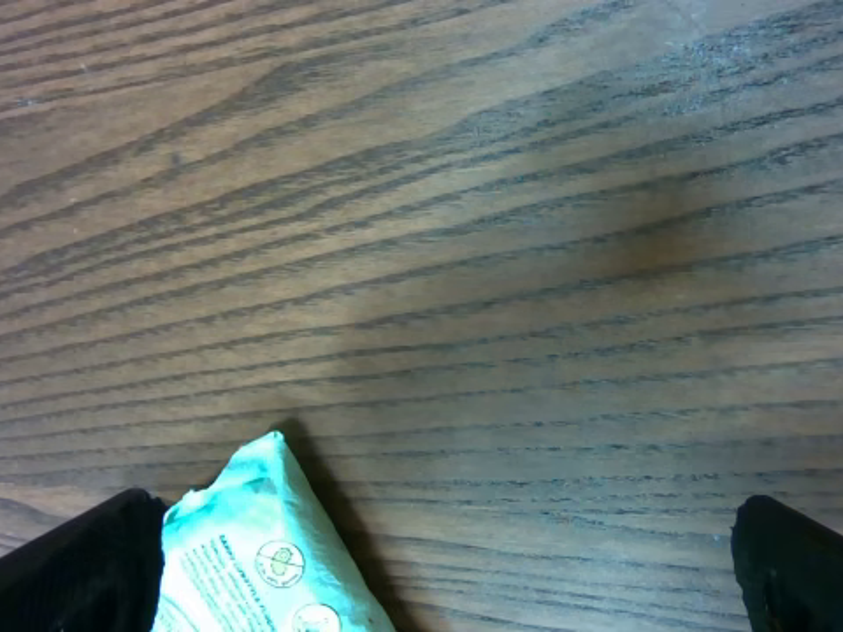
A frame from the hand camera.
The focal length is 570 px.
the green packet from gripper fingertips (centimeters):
8.2
